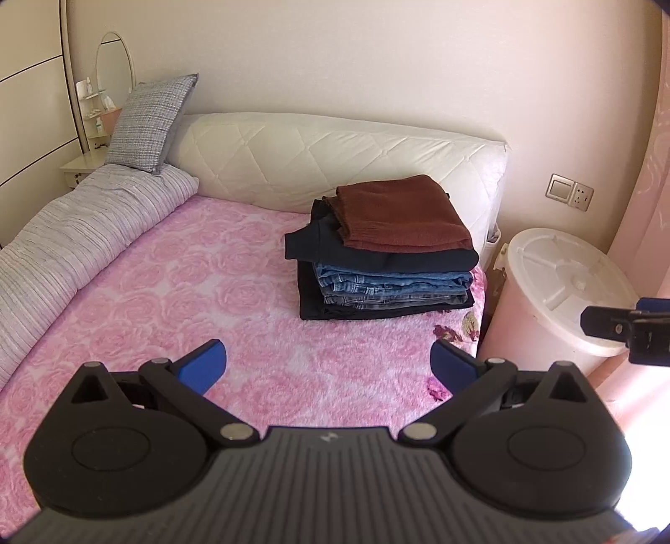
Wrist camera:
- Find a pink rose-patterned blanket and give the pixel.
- (x=138, y=293)
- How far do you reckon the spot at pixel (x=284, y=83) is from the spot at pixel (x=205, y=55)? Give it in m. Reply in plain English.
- Estimated: 0.412 metres.
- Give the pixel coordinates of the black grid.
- I can't see the black grid here.
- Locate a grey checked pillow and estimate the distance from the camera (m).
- (x=151, y=121), 0.961 metres
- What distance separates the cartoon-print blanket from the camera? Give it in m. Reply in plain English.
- I can't spot any cartoon-print blanket.
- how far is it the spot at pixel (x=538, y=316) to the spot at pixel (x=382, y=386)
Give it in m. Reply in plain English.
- The distance is about 0.424 metres.
